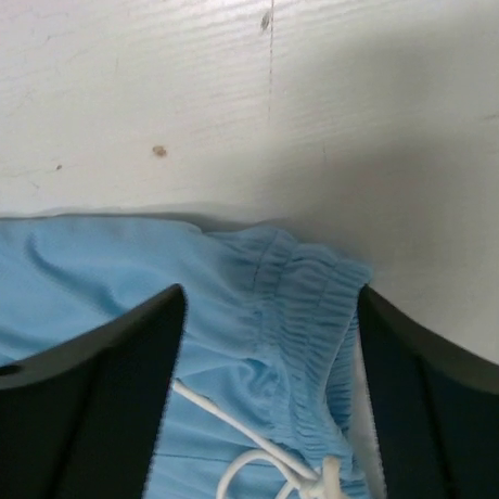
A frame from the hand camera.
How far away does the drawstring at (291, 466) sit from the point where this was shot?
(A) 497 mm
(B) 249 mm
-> (B)
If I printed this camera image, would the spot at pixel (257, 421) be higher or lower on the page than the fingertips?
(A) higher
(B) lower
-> (B)
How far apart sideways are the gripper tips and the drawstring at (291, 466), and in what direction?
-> right by 9 mm
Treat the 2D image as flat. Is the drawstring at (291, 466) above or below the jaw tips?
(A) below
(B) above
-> (A)
